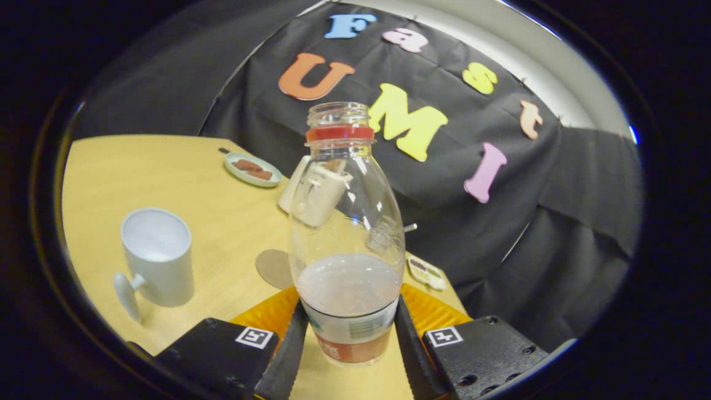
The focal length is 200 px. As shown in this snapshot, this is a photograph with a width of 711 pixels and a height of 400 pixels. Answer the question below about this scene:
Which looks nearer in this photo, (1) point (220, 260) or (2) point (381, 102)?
(1) point (220, 260)

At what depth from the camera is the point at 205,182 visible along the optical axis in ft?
1.288

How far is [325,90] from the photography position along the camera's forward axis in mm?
750

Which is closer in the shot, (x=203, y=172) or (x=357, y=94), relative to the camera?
(x=203, y=172)

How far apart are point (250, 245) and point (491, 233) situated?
978mm

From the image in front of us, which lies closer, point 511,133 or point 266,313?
point 266,313

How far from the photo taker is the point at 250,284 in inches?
8.87

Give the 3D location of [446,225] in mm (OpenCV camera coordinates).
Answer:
(395, 125, 804)

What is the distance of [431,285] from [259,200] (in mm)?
549

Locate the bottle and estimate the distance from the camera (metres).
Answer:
(346, 236), 0.087 metres

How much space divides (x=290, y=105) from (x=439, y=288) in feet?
3.224

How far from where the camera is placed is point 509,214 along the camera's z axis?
30.83 inches

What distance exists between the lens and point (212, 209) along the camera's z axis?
0.324 metres

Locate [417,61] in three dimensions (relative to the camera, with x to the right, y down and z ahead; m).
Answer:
(0.309, -0.787, 0.724)

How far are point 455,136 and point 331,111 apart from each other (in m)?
0.855

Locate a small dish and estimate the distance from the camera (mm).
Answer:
(253, 169), 582 mm

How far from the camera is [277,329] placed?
7.5 cm

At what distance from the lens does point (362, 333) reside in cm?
9.2

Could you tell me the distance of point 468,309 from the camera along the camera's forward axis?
79.7cm

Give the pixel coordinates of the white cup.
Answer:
(158, 257)

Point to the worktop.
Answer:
(208, 187)

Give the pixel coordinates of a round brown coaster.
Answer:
[274, 267]
